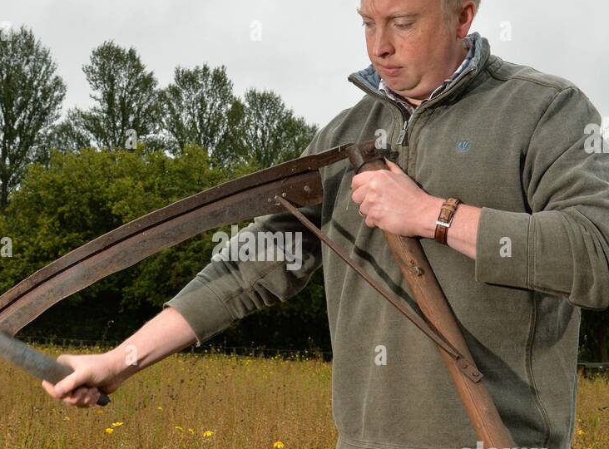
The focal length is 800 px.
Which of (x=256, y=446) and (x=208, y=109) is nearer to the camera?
(x=256, y=446)

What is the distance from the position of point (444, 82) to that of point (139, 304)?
2408cm

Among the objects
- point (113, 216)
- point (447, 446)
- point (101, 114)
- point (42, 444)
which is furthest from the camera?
point (101, 114)

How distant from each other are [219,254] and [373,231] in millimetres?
456

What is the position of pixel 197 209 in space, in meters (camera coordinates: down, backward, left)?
(-0.04, -1.93, 0.26)

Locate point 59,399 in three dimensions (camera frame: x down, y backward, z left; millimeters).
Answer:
(406, -1798, 570)

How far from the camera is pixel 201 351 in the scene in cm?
1905

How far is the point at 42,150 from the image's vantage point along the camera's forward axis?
123ft

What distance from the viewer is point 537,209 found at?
5.64ft

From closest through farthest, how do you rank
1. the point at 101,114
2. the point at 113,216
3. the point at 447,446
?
the point at 447,446 → the point at 113,216 → the point at 101,114

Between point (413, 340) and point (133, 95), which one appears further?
point (133, 95)

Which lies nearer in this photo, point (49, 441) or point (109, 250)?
point (109, 250)

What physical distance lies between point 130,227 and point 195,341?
0.41 meters

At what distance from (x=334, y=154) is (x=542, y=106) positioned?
18.7 inches

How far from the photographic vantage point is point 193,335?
79.6 inches

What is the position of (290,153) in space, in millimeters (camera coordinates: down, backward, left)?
(-3456, -39390, 694)

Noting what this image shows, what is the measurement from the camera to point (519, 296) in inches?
68.1

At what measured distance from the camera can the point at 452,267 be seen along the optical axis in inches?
70.4

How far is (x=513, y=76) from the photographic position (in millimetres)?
1871

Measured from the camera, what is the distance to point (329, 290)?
80.6 inches

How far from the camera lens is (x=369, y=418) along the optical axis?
5.92 feet

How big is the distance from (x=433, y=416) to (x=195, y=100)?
130ft

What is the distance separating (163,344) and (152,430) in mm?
3696
